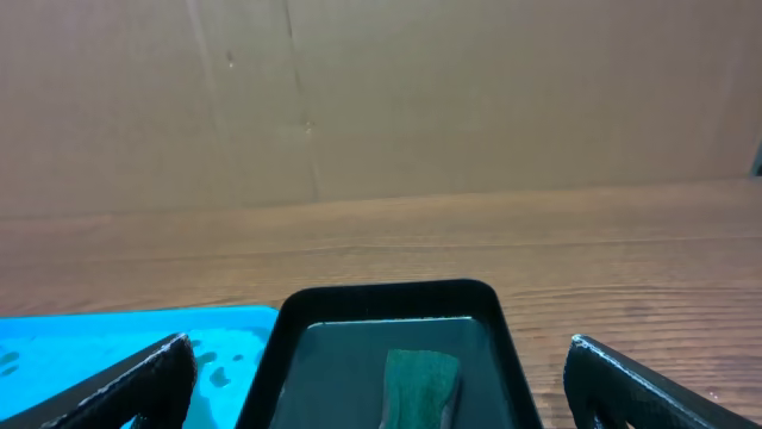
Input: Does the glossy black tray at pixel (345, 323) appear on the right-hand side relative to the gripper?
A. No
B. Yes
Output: A
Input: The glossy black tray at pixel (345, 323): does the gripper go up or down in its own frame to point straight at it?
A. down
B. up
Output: A
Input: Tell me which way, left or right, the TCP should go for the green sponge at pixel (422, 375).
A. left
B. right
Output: B
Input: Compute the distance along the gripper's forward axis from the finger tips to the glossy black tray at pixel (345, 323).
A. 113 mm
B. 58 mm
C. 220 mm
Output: C
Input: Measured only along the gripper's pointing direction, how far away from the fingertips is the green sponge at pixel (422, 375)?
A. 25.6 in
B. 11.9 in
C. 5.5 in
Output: C
